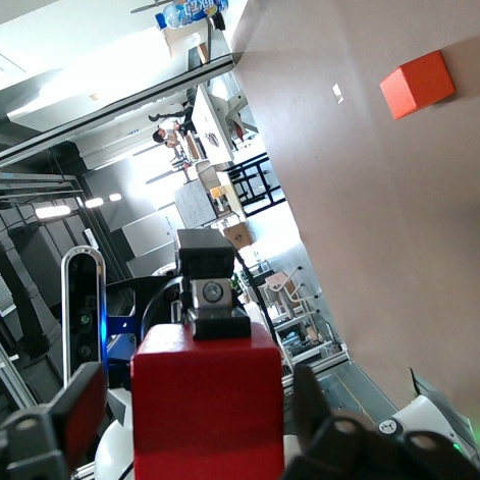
1. To move the orange-red cube at pixel (417,83) toward the middle of the image, do I slide it left or right?
left
2. Cutting the photo along a vertical line between the red block at pixel (207,400) and the orange-red cube at pixel (417,83), which half, right or left, would the orange-red cube at pixel (417,83) end up in?
right
3. If the gripper always grabs whichever remaining object is closest to the camera, would it grab the red block at pixel (207,400) later than the orange-red cube at pixel (417,83)?
no
